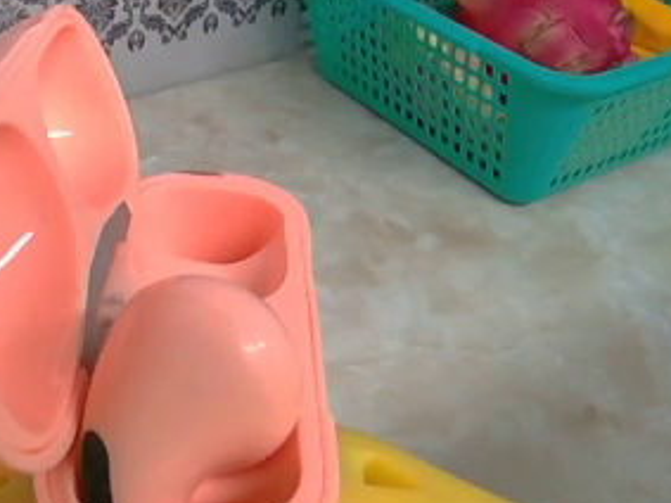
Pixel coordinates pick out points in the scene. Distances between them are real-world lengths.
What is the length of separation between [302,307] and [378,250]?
17.32 inches

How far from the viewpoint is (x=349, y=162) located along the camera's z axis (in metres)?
0.588

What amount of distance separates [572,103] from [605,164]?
11.1 cm

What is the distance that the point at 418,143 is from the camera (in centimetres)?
61.7

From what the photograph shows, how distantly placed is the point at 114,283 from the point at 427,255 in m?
0.448

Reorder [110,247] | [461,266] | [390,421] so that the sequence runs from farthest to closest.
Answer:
[461,266]
[390,421]
[110,247]

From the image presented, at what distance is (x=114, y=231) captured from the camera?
88 millimetres

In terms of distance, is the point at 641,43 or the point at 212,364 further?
the point at 641,43

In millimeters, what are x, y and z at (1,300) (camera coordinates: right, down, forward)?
(-24, 4, 65)

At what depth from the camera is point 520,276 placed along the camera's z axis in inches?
20.64

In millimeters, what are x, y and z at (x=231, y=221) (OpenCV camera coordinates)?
(-12, -3, 104)

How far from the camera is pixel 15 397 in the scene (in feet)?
0.203

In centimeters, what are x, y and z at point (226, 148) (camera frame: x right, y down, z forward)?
(-6.9, -6.5, 58.5)

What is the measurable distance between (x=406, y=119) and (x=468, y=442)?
246mm

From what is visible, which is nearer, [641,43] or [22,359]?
[22,359]

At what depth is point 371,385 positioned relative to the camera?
0.445 meters

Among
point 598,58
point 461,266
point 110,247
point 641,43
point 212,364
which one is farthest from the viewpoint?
point 641,43

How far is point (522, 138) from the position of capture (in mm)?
530

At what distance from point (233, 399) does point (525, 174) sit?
19.89 inches

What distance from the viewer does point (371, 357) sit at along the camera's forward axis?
0.459m

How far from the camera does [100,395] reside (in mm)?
64

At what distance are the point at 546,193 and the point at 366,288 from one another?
0.468ft

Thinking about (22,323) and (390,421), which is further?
(390,421)
